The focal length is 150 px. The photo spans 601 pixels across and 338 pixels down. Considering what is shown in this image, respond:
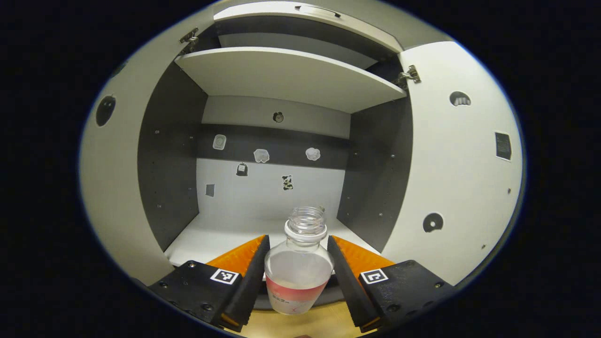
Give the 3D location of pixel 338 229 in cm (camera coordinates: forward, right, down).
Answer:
(42.8, 11.8, 20.9)

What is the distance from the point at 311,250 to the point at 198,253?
286 millimetres

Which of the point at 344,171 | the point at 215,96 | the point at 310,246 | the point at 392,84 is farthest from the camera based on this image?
the point at 344,171

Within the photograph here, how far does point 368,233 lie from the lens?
33.7 cm

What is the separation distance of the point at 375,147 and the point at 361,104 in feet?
0.51

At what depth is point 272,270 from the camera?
0.297 feet

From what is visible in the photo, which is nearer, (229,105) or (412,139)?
(412,139)

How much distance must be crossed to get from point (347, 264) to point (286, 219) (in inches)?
16.66

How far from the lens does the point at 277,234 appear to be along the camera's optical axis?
375 mm

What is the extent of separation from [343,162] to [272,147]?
245 mm

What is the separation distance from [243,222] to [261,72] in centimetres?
46.0

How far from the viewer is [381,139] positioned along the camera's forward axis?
0.34 m

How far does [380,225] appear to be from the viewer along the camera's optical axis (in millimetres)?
300

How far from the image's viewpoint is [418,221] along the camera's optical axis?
0.646ft

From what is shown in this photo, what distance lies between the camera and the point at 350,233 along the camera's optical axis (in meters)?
0.40

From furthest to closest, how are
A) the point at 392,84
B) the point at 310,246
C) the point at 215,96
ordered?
the point at 215,96
the point at 392,84
the point at 310,246

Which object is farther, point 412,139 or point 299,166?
point 299,166

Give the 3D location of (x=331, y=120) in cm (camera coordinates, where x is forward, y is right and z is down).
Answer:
(46.9, 10.3, -19.1)

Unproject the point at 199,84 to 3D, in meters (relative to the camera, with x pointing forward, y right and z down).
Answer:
(0.263, -0.264, -0.256)

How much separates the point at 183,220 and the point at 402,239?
20.17 inches

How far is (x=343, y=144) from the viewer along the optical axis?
1.617 feet

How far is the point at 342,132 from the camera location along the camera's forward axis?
0.49 meters

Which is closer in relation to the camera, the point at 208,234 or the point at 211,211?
the point at 208,234
